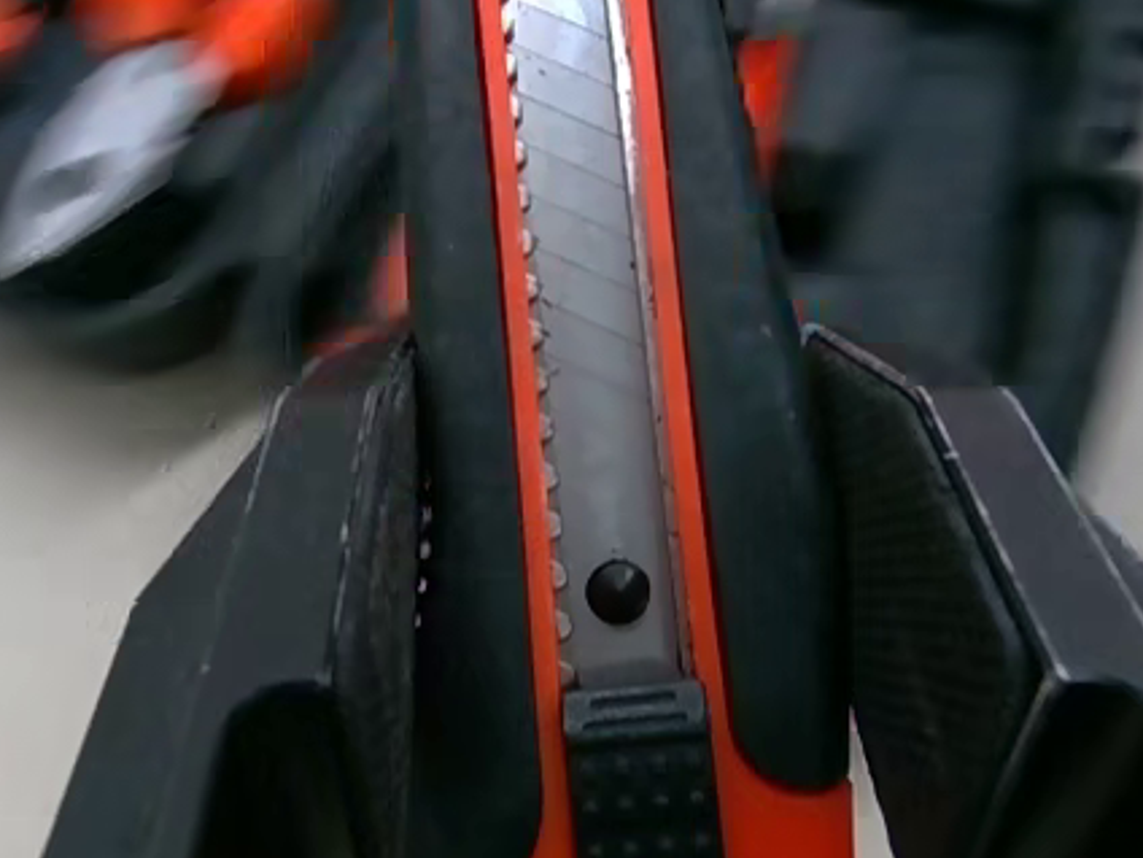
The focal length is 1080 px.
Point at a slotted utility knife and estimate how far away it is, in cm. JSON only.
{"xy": [629, 818], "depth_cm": 7.4}
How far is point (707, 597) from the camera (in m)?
0.079
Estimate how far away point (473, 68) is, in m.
0.094
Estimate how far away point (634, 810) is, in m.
0.074
